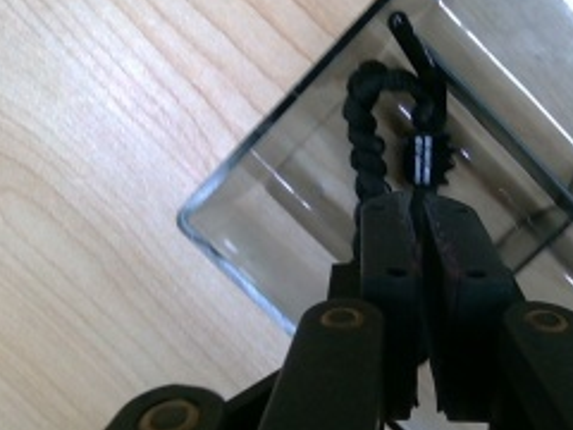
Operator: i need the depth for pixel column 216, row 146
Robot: Close to 15.2 cm.
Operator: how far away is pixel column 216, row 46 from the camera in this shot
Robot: Depth: 14.8 cm.
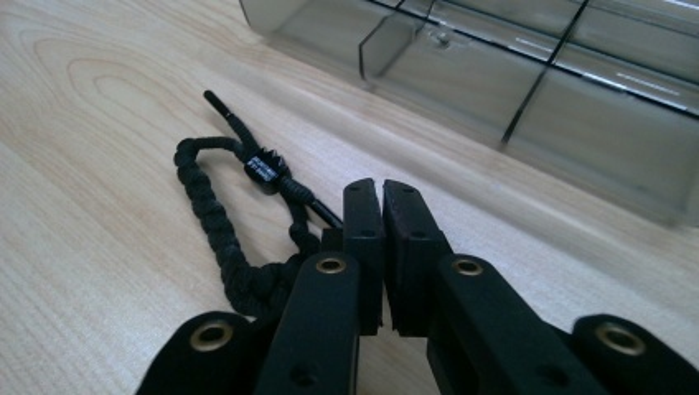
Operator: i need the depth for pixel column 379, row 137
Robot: Close to 14.1 cm.
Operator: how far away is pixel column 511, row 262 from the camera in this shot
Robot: Depth: 11.4 cm.
